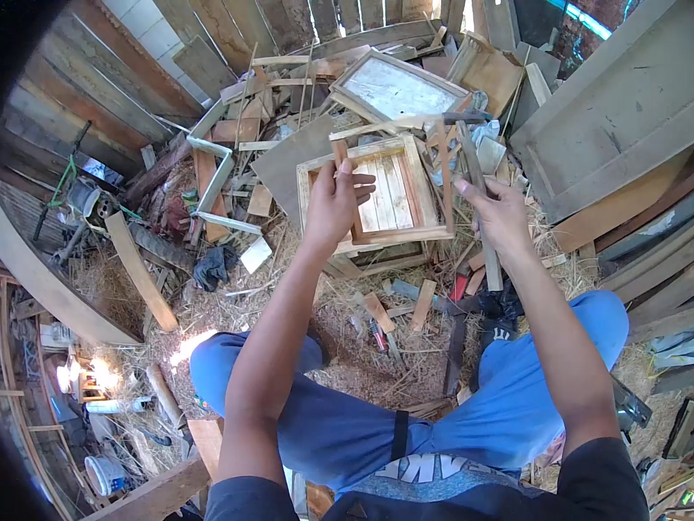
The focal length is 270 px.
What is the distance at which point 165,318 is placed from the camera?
3.128 feet

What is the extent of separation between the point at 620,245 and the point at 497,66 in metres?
0.742

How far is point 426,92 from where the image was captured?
23.69 inches

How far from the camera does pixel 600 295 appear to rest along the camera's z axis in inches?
10.20

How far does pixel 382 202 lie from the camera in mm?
588

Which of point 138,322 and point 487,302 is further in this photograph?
point 138,322

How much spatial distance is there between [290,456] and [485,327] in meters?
0.604

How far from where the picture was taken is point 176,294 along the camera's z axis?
103.1 centimetres

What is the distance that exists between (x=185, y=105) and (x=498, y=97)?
1425 mm

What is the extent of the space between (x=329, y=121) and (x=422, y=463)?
828 millimetres

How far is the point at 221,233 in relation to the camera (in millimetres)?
967

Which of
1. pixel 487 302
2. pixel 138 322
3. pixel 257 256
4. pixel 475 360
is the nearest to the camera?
pixel 487 302

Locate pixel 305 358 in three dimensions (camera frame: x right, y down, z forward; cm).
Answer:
(-11.2, 24.9, 64.8)

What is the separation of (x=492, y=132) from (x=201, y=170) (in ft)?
3.723

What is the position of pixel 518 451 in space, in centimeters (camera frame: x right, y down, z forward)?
(27.2, 31.8, 28.8)

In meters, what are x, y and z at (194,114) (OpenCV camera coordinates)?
(-0.833, -0.758, 1.090)

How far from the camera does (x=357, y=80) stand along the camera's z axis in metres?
0.701

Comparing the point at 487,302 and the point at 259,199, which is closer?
the point at 487,302

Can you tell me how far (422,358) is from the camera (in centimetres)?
71.5

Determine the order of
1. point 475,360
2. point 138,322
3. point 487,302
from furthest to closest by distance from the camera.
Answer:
point 138,322 → point 475,360 → point 487,302

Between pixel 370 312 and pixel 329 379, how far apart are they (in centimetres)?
25.9

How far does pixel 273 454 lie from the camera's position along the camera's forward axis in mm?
232
